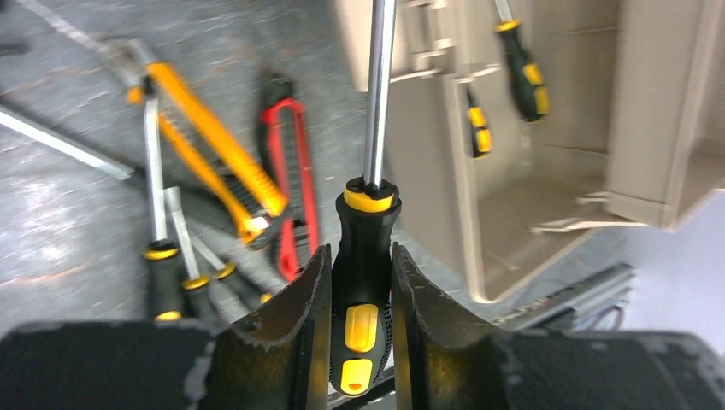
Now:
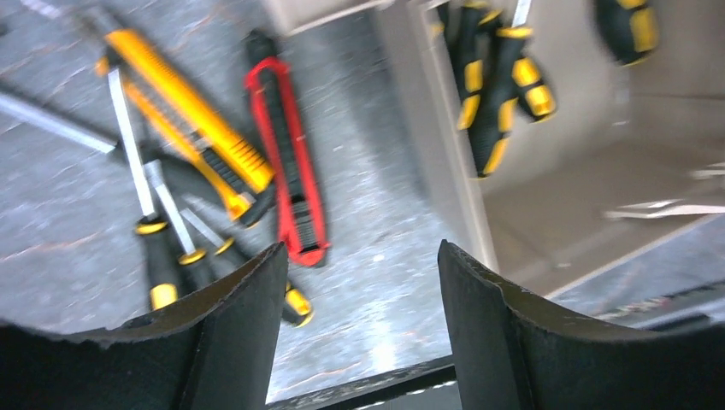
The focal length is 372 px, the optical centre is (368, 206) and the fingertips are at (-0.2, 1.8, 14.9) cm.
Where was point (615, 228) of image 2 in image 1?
[540, 239]
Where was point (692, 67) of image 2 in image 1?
[571, 128]
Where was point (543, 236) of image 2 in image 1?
[493, 247]
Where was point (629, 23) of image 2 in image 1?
[534, 94]
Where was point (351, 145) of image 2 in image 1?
[340, 176]
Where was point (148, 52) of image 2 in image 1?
[181, 84]
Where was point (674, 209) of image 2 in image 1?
[574, 225]
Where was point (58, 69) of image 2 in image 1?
[77, 92]
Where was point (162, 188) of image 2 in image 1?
[178, 213]
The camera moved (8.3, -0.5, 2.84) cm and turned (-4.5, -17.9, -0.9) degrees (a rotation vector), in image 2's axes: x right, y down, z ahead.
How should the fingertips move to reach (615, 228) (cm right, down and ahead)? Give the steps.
Match in image 1: (540, 239)
Lens distortion: small
With the camera's turn undone = (540, 239) rotated by (4.5, 17.9, 0.9) degrees = (710, 218)
Shift in x = 710 - 615 = 95 px
Pixels from centre = 710 - 368 = 342 px
Depth = (focal length * move right - pixels from centre * move ahead) / shift = (372 * 8.3 - 342 * 2.84) / 95 = (3087.6 - 971.28) / 95 = 2116.32 / 95 = 22.3 cm
Right of the camera ≈ 15.0 cm
Down from the camera ≈ 1.3 cm
Offset = (right, down, depth) - fingertips = (15.0, 1.3, 22.3) - (-0.2, 1.8, 14.9) = (15.2, -0.5, 7.4) cm
Between the fingers? no
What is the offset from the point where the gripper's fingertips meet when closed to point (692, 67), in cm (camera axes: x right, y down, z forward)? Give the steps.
Match in image 1: (571, 128)
Lens distortion: small
With the camera's turn undone = (571, 128) rotated by (4.5, 17.9, 0.9) degrees = (771, 75)
Shift in x = 771 - 692 = 79 px
Pixels from centre = 771 - 368 = 403 px
Depth = (focal length * move right - pixels from centre * move ahead) / shift = (372 * 8.3 - 403 * 2.84) / 79 = (3087.6 - 1144.52) / 79 = 1943.08 / 79 = 24.6 cm
Right of the camera ≈ 21.7 cm
Down from the camera ≈ -9.4 cm
Offset = (right, down, depth) - fingertips = (21.7, -9.4, 24.6) - (-0.2, 1.8, 14.9) = (21.9, -11.2, 9.7) cm
Between the fingers? no
